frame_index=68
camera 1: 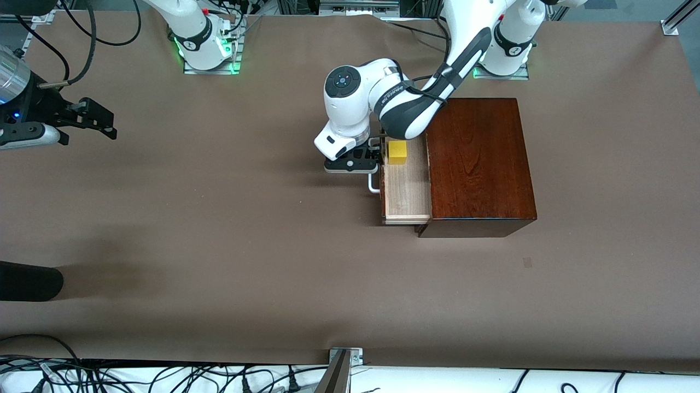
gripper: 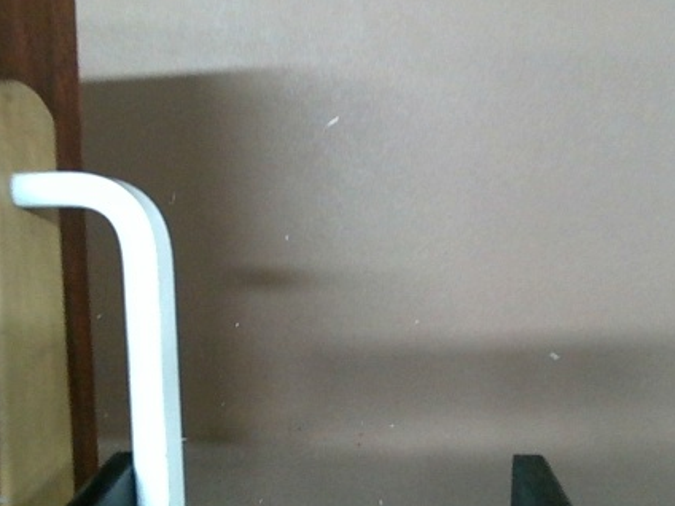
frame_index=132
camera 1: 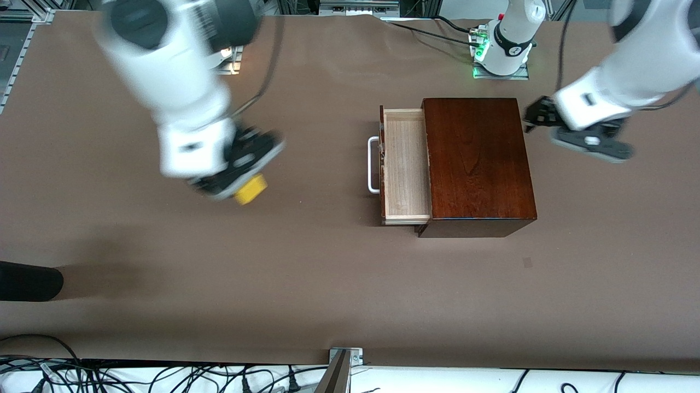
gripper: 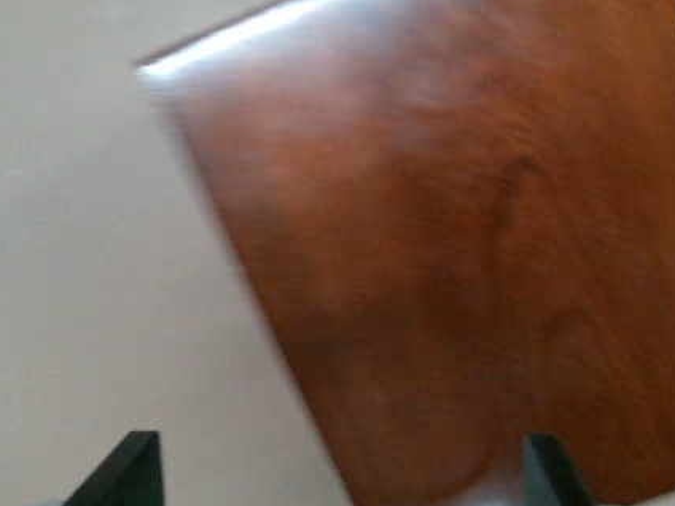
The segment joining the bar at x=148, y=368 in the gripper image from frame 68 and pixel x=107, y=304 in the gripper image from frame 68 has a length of 167mm.
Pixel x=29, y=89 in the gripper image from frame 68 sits 151mm from the camera.
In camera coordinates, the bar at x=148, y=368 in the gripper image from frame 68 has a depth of 135mm.
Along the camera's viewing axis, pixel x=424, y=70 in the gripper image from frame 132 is 300mm out.
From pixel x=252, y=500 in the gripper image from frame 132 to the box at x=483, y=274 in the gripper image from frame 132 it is 399mm.
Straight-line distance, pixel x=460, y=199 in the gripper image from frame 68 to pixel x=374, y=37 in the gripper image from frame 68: 80mm.
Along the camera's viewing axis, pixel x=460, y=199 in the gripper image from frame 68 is 269mm out.
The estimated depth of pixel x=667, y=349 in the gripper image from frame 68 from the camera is 263mm.
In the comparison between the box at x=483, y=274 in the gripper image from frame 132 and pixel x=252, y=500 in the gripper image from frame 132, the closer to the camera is the box at x=483, y=274 in the gripper image from frame 132.
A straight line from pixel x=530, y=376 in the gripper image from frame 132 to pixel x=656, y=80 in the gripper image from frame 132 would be 170mm long.
